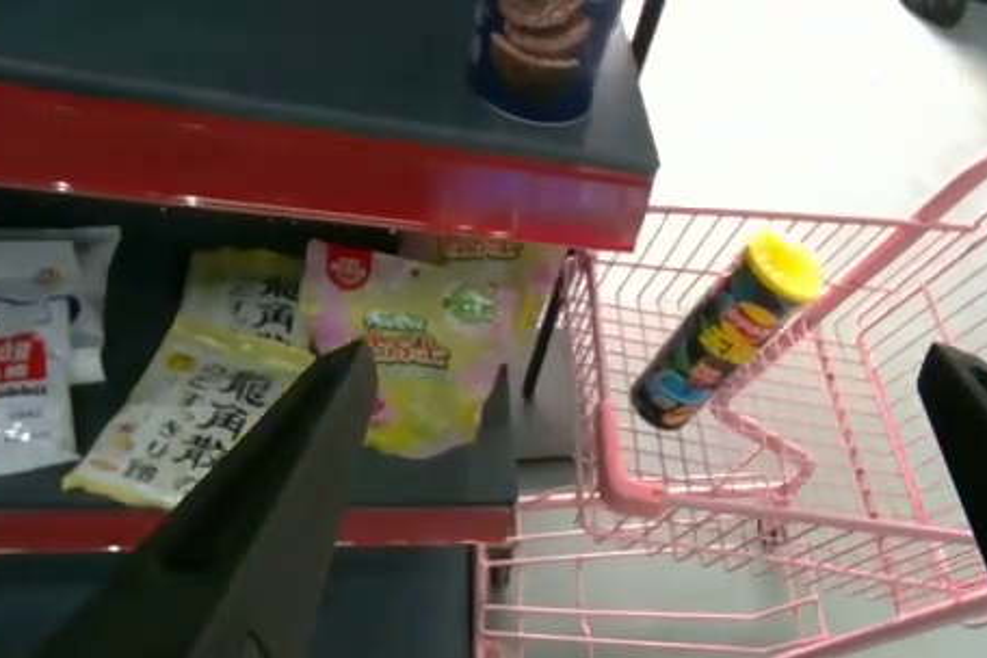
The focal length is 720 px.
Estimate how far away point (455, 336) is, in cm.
58.4
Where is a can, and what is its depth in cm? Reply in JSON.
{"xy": [537, 46], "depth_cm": 31.4}
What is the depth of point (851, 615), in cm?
131.6
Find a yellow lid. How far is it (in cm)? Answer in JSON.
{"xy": [782, 262], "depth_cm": 52.6}
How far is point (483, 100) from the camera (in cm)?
34.3
